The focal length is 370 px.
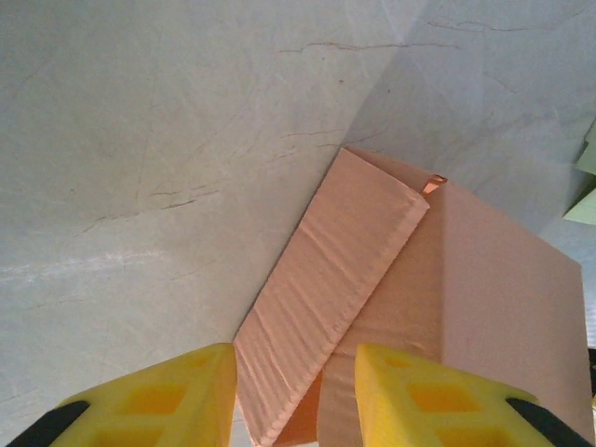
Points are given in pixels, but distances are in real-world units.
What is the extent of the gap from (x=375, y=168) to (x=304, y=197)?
0.031 m

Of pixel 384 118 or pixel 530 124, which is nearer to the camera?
pixel 384 118

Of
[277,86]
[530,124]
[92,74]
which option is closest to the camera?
[92,74]

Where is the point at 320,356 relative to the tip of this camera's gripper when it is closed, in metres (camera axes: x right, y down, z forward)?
(0.008, 0.006, 0.020)

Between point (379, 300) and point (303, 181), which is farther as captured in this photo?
point (303, 181)

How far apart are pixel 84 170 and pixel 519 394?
0.109 m

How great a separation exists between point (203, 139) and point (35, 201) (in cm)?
4.6

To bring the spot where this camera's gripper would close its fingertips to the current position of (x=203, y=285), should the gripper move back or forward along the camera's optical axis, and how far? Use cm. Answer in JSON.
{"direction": "forward", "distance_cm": 3.9}

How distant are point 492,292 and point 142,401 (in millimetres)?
102

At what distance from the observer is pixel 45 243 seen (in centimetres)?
9.9

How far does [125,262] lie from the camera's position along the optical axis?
0.370ft

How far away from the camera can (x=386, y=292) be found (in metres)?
0.104

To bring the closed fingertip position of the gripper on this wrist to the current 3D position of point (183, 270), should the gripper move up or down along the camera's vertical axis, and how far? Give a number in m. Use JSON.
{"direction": "up", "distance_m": 0.020}

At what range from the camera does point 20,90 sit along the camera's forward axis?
81 millimetres

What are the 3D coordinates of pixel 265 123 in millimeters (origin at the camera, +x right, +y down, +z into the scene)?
(-8, -31, 113)

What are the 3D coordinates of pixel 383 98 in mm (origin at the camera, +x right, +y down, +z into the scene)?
(32, -45, 129)

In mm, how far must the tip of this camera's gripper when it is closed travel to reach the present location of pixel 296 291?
36

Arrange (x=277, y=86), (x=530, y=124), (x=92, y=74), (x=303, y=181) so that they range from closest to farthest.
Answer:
(x=92, y=74) < (x=277, y=86) < (x=303, y=181) < (x=530, y=124)

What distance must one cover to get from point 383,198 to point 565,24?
13.0cm

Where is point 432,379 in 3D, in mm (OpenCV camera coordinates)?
(27, 30, 71)

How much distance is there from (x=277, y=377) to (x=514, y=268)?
0.091 metres

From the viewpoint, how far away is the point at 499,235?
0.121 meters

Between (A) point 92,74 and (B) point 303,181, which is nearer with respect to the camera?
(A) point 92,74

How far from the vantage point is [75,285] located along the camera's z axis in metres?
0.109

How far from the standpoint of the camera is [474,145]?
0.166 m

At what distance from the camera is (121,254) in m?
0.111

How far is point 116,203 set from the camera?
10.3cm
